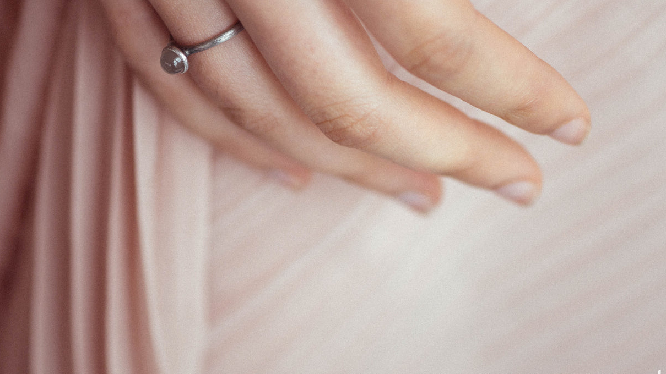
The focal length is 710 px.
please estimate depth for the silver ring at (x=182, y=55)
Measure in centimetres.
16.4 centimeters from the camera.
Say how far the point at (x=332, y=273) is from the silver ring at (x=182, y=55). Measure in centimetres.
I'd say 6.6 centimeters.
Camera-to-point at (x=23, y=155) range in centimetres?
20.2 centimeters from the camera.
